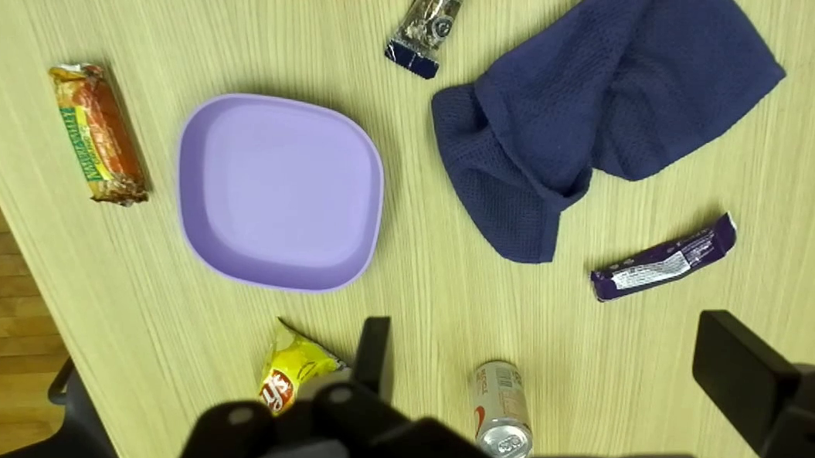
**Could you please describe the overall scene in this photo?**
A light wood-grain table is seen from above, with a purple dish, a dark blue cloth, a can and several packaged snacks spread across it. Black gripper parts reach in from the bottom and right edges, and a bit of wooden floor shows at the lower left.

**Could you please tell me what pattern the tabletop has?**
The tabletop has a streaky, light wood-grain pattern.

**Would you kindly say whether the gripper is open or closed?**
The gripper is open, with its two black fingers spread wide apart.

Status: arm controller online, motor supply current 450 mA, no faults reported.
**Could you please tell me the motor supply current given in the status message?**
450 mA

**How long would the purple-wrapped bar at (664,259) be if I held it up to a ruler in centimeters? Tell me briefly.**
It's 14.6 centimeters long.

